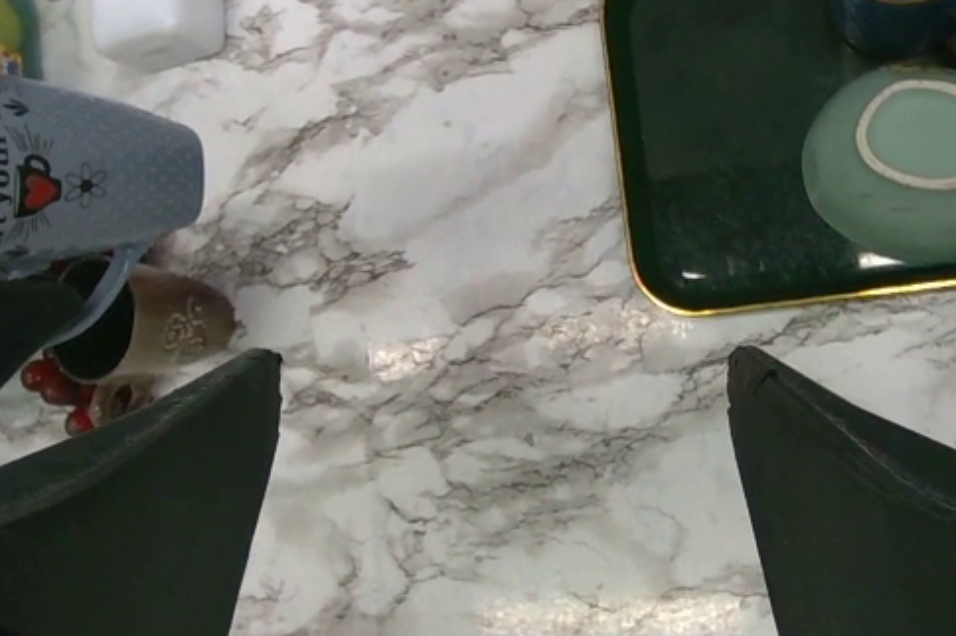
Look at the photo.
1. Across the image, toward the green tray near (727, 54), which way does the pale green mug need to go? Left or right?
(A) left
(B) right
A
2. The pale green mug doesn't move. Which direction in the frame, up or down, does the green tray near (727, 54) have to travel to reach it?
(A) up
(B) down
B
